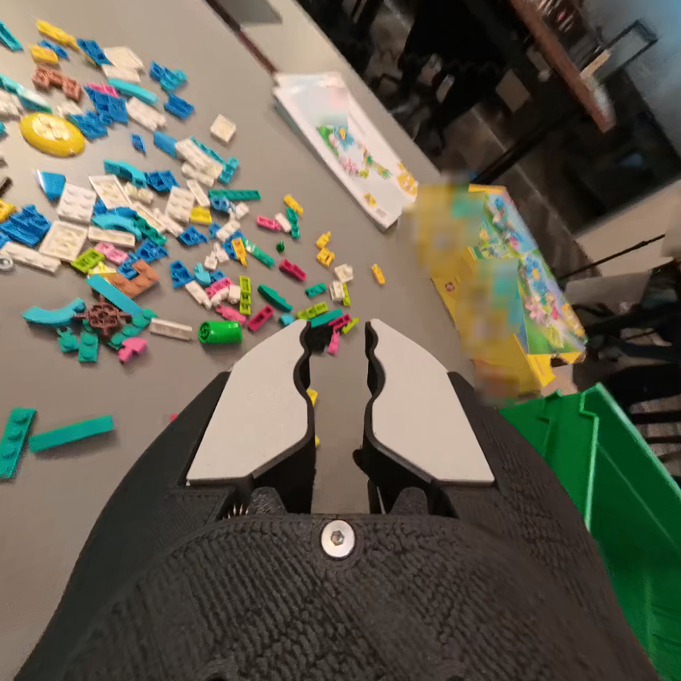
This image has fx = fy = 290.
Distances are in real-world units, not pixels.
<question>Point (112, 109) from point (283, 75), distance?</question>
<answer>21.0cm</answer>
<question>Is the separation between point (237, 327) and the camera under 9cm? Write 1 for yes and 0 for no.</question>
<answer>0</answer>
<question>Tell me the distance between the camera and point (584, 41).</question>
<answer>103.5cm</answer>
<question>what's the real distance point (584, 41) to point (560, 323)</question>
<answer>137.9cm</answer>
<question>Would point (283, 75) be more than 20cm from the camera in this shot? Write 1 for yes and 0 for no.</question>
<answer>1</answer>
